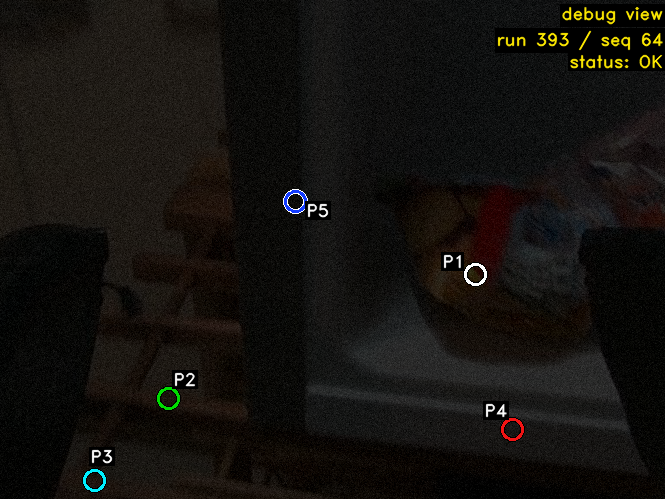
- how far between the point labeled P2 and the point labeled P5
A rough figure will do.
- 12cm
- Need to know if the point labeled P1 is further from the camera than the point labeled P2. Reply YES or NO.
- NO
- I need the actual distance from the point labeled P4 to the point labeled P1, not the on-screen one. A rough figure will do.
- 5cm
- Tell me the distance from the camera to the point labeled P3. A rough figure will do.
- 25cm
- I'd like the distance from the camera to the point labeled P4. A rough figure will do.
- 23cm
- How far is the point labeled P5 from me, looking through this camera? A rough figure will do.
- 21cm
